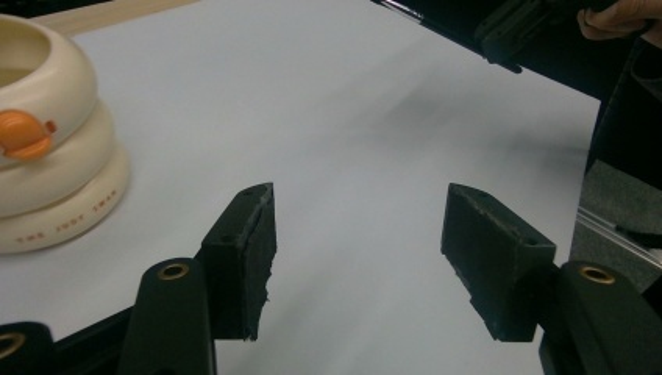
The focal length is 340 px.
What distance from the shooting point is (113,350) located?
0.061m

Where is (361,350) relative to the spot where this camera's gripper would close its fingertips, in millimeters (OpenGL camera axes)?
(8, -88, -84)

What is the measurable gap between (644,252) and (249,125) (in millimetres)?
1539

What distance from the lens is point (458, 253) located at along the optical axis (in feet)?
0.304

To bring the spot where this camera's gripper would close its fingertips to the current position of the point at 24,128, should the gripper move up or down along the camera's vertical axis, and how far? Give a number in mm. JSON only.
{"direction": "up", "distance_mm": 33}

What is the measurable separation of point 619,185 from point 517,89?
1437 mm

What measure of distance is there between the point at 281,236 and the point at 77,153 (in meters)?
0.127

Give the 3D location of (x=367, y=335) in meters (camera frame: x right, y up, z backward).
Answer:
(0.022, -0.089, -0.204)

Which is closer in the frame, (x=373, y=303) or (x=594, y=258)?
(x=373, y=303)

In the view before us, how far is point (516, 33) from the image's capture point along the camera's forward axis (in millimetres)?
224

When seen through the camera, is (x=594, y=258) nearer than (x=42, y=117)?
No

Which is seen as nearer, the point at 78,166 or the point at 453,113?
the point at 78,166

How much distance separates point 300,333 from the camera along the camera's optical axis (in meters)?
0.198

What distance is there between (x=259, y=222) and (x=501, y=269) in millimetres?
57

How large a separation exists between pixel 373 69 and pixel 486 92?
0.143 meters

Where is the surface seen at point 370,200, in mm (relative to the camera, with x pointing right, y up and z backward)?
(32, -10, -273)

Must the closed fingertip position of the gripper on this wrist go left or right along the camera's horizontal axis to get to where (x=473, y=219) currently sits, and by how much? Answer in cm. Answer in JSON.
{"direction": "right", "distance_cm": 2.7}

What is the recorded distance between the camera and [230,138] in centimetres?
28.9

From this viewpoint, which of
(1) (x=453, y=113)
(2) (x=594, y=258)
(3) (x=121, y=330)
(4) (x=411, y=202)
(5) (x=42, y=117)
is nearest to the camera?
(3) (x=121, y=330)

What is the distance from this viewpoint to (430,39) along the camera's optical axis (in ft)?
1.599

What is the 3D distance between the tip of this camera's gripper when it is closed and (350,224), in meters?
0.142

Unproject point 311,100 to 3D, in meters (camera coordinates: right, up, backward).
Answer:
(-0.020, 0.088, -0.344)

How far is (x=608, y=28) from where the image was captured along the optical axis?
0.734ft

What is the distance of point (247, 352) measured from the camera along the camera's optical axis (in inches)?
7.32

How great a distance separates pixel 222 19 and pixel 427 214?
1.139 feet

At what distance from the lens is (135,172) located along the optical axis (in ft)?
0.817

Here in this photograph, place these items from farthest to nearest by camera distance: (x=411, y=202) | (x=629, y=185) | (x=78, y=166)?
1. (x=629, y=185)
2. (x=411, y=202)
3. (x=78, y=166)
